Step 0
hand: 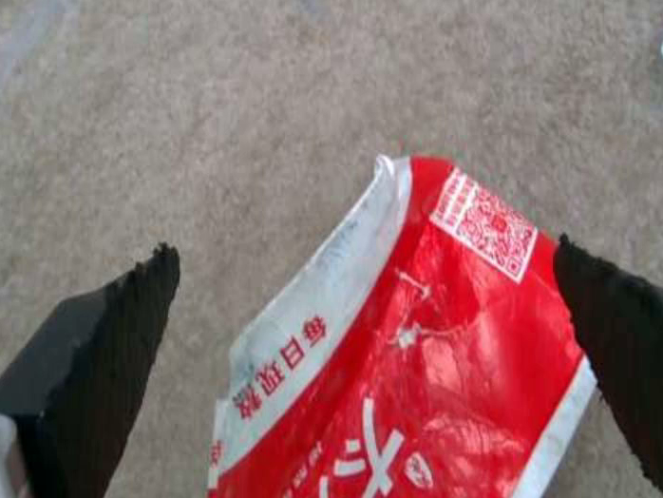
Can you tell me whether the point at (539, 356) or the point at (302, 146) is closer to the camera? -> The point at (539, 356)
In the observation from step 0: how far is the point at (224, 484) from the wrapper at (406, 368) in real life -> 6.5 cm
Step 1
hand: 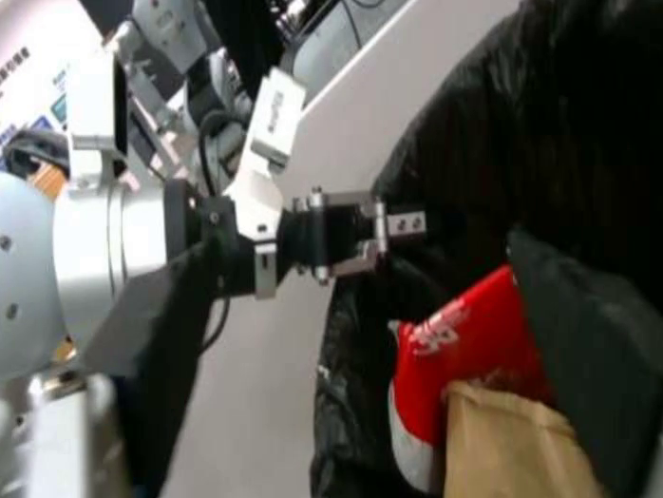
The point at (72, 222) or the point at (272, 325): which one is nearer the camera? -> The point at (72, 222)
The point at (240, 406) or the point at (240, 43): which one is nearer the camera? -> The point at (240, 406)
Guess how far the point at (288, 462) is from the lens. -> 73.2 cm
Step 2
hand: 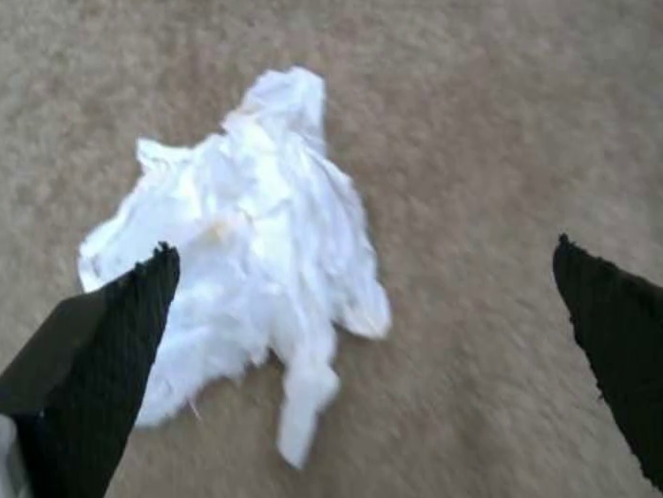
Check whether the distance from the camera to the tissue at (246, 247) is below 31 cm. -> Yep
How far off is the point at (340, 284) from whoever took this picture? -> 17.1 cm
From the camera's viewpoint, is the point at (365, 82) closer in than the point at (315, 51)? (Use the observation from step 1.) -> Yep
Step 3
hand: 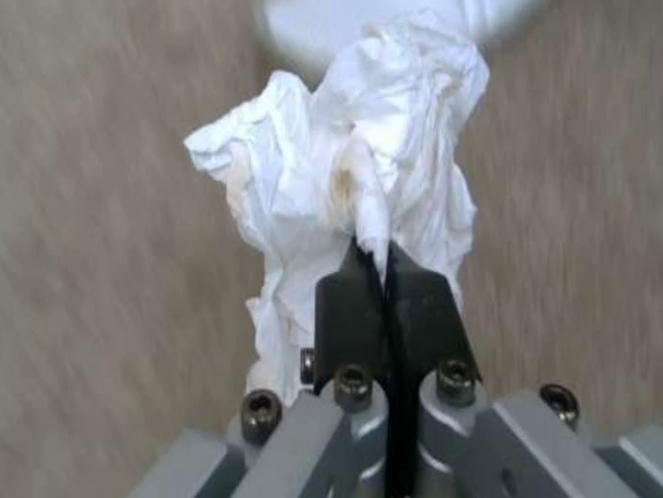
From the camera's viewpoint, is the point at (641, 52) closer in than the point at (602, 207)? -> Nope
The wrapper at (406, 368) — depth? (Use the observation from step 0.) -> 15.3 cm
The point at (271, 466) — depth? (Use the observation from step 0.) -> 14.5 cm
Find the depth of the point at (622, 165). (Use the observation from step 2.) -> 22.3 cm
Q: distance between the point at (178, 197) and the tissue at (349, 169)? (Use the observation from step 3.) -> 13.2 cm
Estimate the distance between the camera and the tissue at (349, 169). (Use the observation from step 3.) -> 14.6 cm
